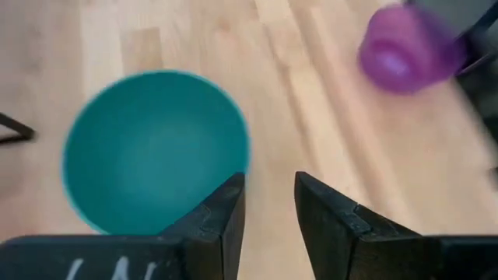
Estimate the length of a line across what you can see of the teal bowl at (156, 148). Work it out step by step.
Real span ≈ 14.9 cm
Edge pixels: (72, 203), (225, 93)
Span in the image = √((225 − 72)² + (203 − 93)²) = 188 px
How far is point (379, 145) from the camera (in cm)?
30.6
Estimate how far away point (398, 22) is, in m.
0.32
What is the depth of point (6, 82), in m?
0.29
